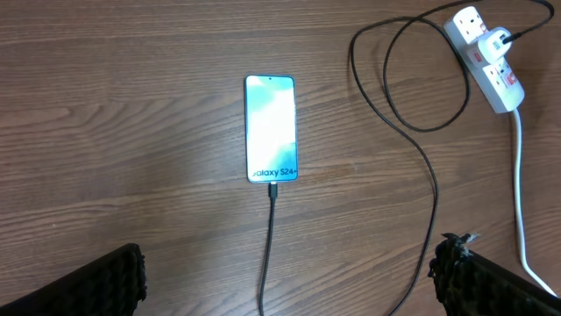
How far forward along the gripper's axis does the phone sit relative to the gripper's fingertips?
The gripper's remaining advance to be level with the phone is 32.1 centimeters.
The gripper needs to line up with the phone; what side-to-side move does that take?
Seen from the wrist camera, the phone is offset from the fingertips by 1.3 centimeters to the left.
